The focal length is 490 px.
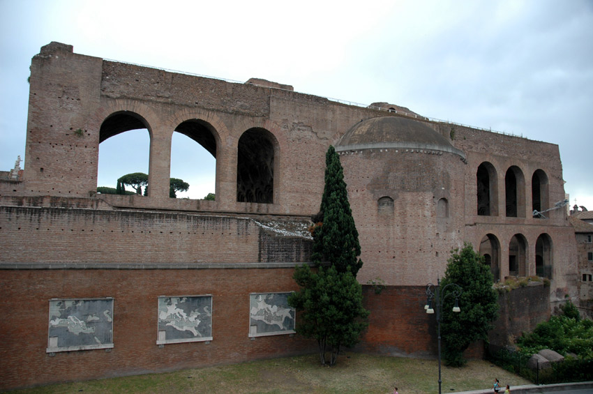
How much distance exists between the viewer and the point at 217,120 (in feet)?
71.4

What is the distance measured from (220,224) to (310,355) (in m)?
5.84

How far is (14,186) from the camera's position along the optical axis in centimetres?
1758

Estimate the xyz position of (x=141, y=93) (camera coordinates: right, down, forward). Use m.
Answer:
(-6.39, -4.30, 20.27)

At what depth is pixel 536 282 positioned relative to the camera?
23.8 metres

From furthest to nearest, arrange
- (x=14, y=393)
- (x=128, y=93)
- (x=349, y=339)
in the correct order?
(x=128, y=93) > (x=349, y=339) > (x=14, y=393)

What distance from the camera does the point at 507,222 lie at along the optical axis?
104ft

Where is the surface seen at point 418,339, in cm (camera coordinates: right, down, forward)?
(457, 532, 1830)

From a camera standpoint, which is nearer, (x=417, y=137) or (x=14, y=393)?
(x=14, y=393)

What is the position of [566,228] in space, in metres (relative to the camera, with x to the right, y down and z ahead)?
(19.09, 2.22, 34.69)

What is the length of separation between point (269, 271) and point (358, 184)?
5970 mm

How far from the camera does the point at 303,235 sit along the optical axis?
62.3ft

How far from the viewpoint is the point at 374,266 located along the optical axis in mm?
20188

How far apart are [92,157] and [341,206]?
989 cm

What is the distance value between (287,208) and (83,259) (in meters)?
10.4

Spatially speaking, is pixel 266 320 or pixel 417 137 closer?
pixel 266 320

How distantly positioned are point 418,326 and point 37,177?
15176 mm

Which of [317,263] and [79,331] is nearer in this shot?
[79,331]

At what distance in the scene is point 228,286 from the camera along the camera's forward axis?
53.7 feet

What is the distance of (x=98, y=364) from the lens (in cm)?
1426

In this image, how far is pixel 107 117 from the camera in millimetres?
20062

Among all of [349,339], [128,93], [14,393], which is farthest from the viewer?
[128,93]

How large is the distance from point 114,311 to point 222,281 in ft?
11.4
